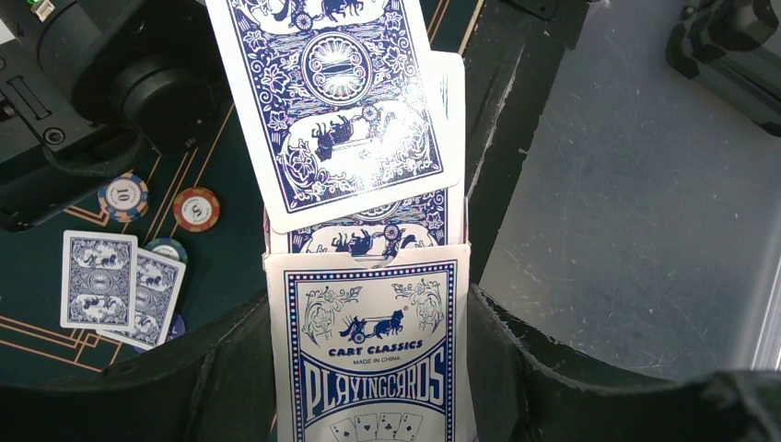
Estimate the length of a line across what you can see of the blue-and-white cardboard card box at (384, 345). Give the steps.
Physical size ≈ 4.1 cm
Edges: (273, 349), (465, 343)
Apparent size = √((465 − 273)² + (349 − 343)²) = 192 px
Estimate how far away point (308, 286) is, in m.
0.12
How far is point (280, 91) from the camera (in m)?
0.11
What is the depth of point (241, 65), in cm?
11.0
